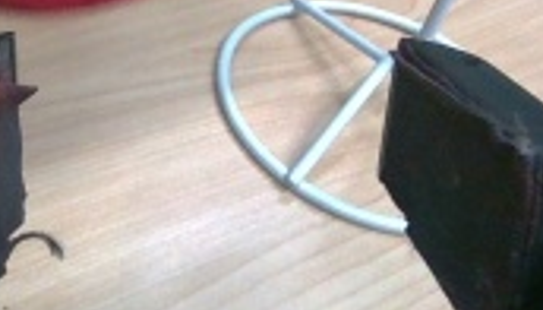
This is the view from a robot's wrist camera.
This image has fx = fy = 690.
Question: distance camera the point at (190,80)
Answer in a sentence.
Answer: The point at (190,80) sits 29.1 centimeters from the camera.

Question: camera to the point at (131,14) distance pls
Answer in a sentence.
Answer: From where the picture was taken, the point at (131,14) is about 30.8 centimeters away.

Question: Distance of the point at (200,295) from the lens? Answer in a sentence.
Answer: Looking through the camera, the point at (200,295) is about 22.7 centimeters away.

Question: Range to the point at (386,295)? Answer in a sentence.
Answer: The z-distance from the camera to the point at (386,295) is 25.1 centimeters.

